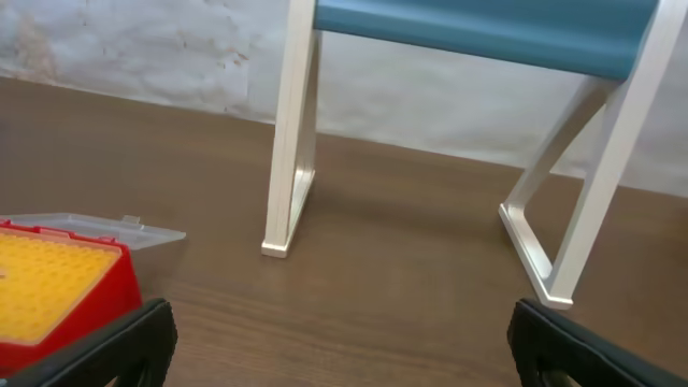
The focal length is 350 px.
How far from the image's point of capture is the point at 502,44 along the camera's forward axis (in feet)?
0.898

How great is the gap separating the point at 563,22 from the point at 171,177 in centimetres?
43.9

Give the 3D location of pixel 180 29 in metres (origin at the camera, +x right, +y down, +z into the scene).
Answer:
(-0.264, -0.272, 0.571)

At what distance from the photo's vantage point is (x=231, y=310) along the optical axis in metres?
0.297

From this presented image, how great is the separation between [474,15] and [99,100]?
62.9cm

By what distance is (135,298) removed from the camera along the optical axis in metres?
0.277

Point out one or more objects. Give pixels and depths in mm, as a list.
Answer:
- tip box (59, 289): 224 mm

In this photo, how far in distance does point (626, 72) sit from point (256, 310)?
0.352 m

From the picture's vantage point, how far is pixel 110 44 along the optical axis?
0.596 meters

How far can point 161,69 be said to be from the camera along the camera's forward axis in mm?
607

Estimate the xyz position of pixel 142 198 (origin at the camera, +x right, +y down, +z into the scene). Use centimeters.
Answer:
(-23.0, 0.2, 40.5)

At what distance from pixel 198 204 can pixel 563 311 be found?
1.323ft

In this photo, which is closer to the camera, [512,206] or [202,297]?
[202,297]

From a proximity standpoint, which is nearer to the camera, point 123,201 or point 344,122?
point 123,201

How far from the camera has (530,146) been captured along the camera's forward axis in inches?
23.63

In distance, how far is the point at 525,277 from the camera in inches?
14.92

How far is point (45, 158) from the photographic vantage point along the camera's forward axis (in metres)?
0.444
